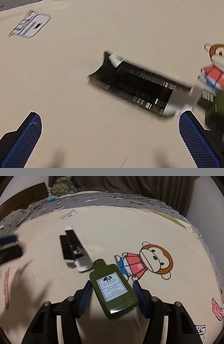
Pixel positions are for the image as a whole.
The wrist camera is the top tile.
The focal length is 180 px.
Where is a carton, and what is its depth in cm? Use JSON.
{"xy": [134, 87], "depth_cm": 21.2}
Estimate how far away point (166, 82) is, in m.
0.195
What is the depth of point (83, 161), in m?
0.159
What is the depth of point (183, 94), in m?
0.195
